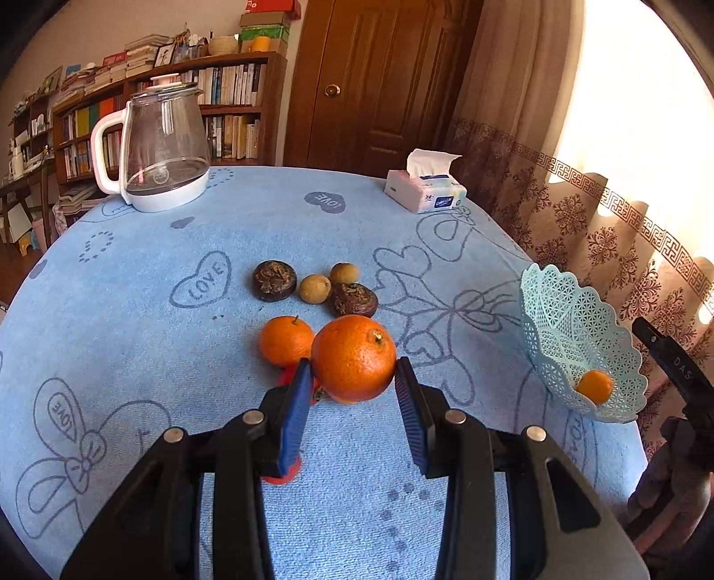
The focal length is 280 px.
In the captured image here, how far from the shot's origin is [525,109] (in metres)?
0.726

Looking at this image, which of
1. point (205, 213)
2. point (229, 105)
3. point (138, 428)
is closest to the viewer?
point (138, 428)

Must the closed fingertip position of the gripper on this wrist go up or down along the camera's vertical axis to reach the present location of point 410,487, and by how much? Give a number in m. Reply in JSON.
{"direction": "down", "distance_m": 0.087}

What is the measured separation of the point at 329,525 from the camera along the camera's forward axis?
0.374ft

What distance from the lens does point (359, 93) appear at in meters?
1.077

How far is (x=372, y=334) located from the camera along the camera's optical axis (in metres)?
0.113

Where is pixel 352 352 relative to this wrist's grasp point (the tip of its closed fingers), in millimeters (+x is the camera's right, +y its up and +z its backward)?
(0, 12, 24)

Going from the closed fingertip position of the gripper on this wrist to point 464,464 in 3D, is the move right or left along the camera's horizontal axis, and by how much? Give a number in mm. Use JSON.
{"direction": "right", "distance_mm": 29}

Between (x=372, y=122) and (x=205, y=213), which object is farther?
(x=372, y=122)

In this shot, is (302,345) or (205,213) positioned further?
(205,213)

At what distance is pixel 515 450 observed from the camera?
6.5 centimetres

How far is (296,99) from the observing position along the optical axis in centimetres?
108.1

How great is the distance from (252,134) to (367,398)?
126.7 centimetres

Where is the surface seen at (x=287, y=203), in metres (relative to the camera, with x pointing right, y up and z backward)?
(-0.097, 0.133, -0.377)

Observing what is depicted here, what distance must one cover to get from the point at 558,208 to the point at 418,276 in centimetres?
71.6

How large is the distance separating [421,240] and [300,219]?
0.541 ft

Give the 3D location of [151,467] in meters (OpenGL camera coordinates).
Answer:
(-0.056, -0.048, -0.048)

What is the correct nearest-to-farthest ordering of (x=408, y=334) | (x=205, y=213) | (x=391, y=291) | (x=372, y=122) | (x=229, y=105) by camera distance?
(x=408, y=334)
(x=391, y=291)
(x=205, y=213)
(x=229, y=105)
(x=372, y=122)

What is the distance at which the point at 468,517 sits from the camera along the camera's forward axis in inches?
1.60

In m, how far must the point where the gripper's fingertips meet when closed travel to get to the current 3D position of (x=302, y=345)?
0.059

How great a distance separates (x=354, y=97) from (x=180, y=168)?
1134 mm

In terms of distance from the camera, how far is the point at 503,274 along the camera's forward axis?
1.129ft

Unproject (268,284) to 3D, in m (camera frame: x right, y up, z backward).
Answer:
(-0.073, 0.009, -0.229)

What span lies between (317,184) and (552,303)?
16.20 inches

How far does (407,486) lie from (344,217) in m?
0.328

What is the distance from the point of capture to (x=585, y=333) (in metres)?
0.265

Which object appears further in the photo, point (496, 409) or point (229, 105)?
point (229, 105)
